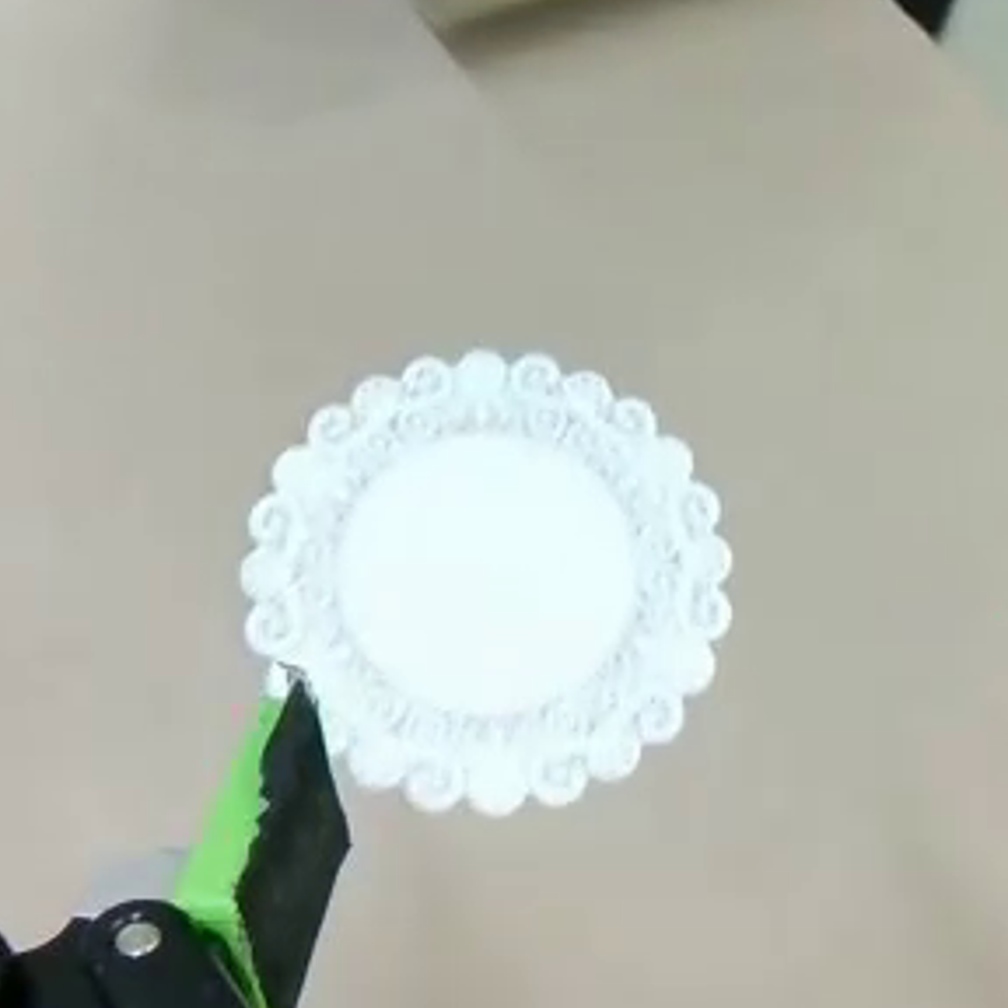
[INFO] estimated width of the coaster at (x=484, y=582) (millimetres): 97
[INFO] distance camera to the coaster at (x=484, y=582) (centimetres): 25.0
